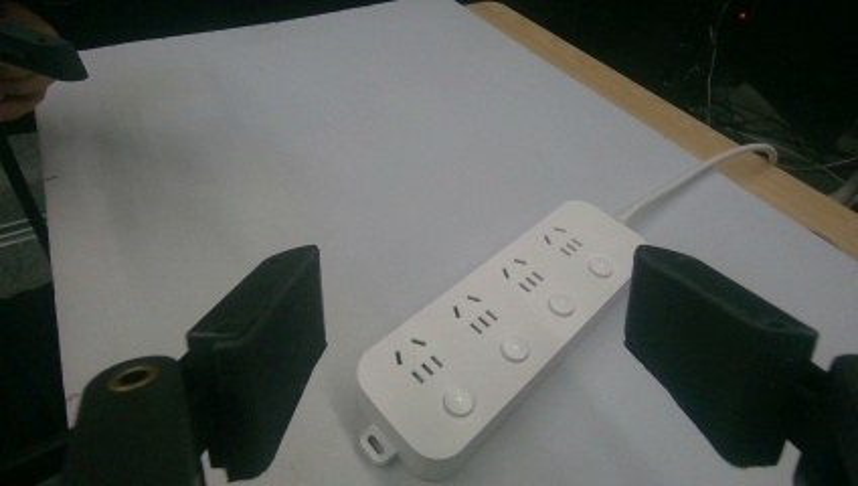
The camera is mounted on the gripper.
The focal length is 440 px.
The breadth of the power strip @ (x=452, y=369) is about 6.7 centimeters.
